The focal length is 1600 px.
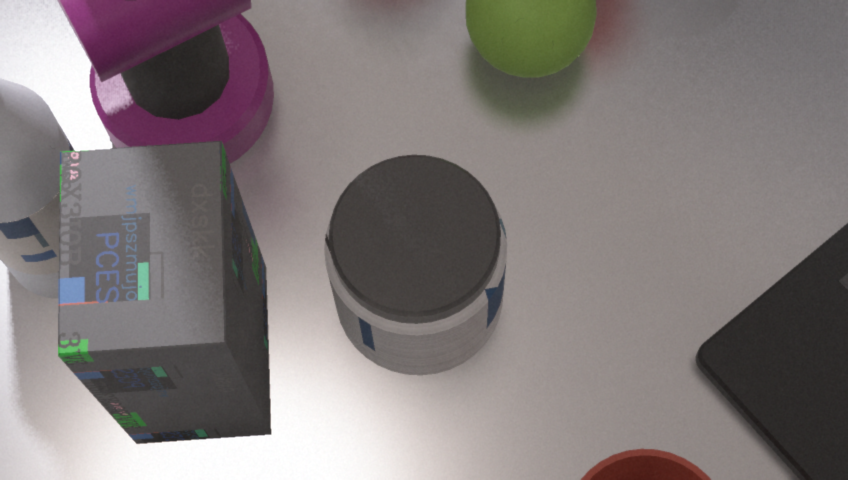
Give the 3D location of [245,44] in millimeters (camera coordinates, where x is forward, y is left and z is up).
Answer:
(841, 94, 102)

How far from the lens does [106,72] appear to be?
0.728 m

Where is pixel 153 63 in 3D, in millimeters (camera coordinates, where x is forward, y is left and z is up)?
(765, 129, 84)

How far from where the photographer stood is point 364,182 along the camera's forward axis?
74.5 centimetres

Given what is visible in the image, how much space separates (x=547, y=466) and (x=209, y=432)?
0.552ft

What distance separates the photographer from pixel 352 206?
0.741m

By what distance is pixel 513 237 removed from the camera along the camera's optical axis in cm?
83.9

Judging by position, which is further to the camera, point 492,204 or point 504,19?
point 504,19

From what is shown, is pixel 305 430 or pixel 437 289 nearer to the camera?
pixel 437 289

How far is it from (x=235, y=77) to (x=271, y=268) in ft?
0.332

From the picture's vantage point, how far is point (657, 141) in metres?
0.856

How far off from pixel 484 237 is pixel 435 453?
0.424ft

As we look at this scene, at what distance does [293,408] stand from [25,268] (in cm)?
15.0

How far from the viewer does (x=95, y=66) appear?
71.9 cm

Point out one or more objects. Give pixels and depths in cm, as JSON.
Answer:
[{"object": "jar", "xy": [416, 264], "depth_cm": 73.1}]

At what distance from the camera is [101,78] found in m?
0.733

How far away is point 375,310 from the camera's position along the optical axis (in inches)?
28.75

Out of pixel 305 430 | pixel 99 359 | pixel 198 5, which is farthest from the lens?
pixel 305 430
